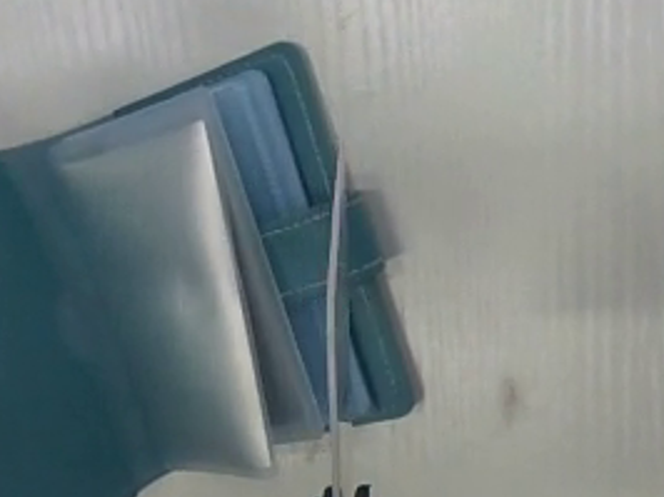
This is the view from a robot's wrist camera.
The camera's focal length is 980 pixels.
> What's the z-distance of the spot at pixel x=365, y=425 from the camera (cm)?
28 centimeters
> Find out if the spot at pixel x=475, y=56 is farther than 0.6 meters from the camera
No
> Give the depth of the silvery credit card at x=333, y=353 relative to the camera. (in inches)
10 inches
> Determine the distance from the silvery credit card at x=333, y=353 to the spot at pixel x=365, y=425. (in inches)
1 inch
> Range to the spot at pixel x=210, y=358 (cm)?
28 centimeters
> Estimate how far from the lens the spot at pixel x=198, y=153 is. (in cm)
27 centimeters
